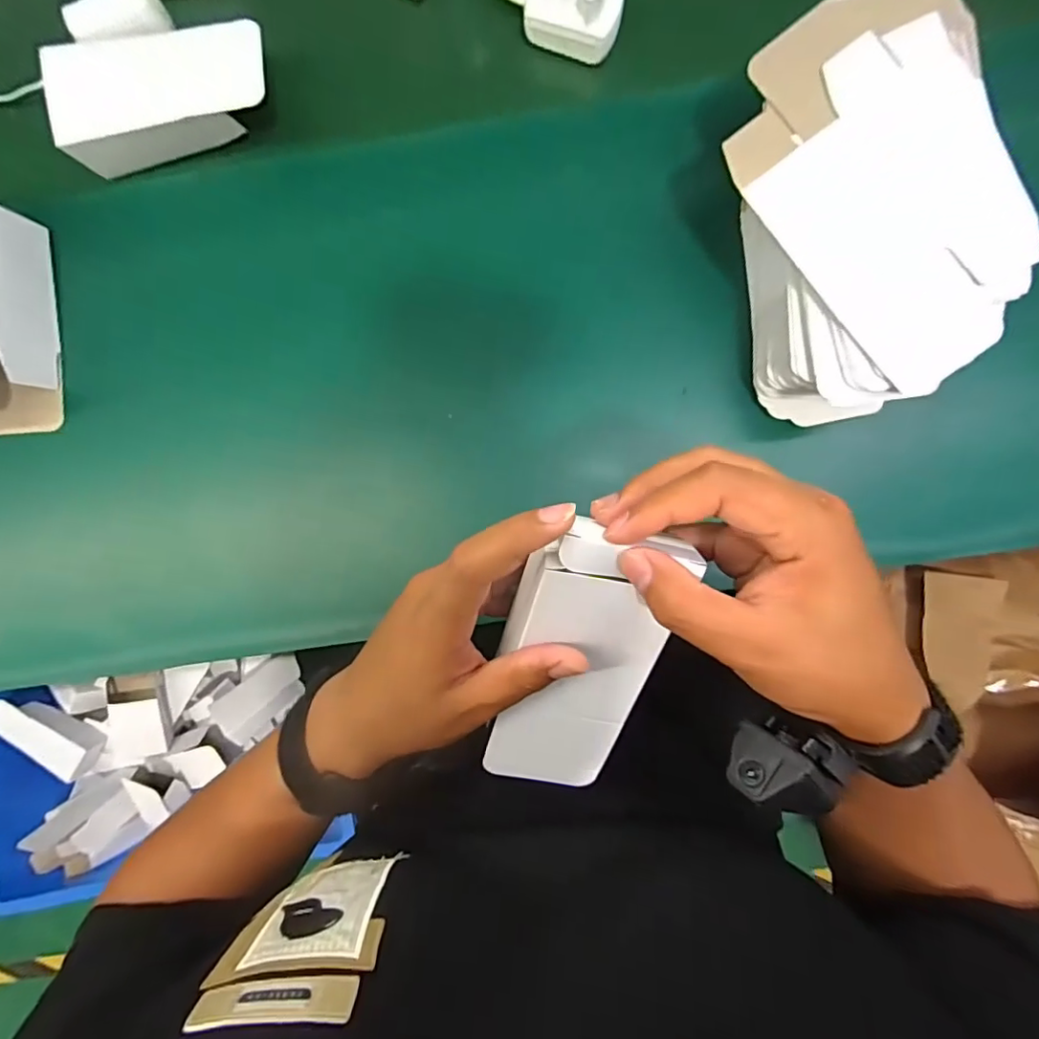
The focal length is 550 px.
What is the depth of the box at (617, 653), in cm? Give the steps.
Opposite edges: (650, 538), (524, 779)
True size ≈ 12.9 cm
Size in pixels = √((650 - 524)² + (779 - 538)²) = 272 px
Depth = focal length × true size / size in pixels = 550 × 12.9 / 272 = 26.1 cm
